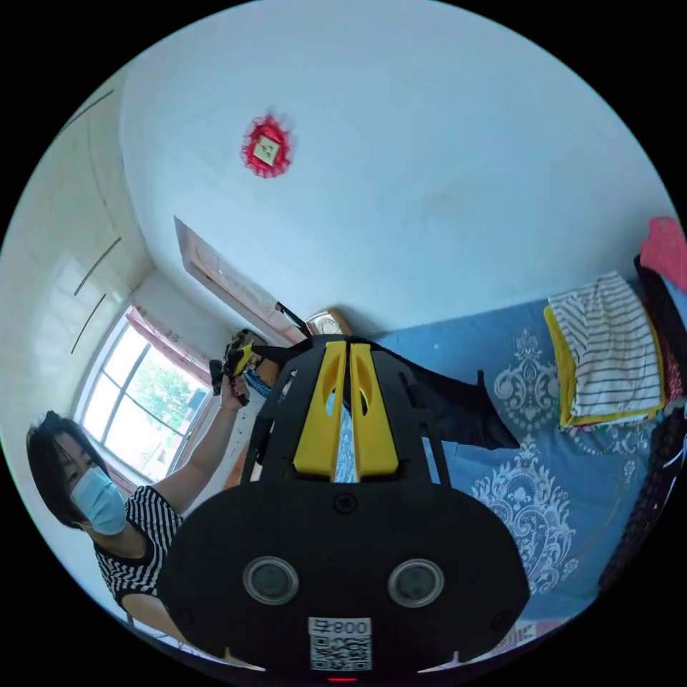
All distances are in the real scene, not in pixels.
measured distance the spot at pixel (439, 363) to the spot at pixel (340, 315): 63.5cm
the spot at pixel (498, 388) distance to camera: 48.2cm
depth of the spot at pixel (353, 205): 58.7cm
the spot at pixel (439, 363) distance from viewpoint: 71.0cm
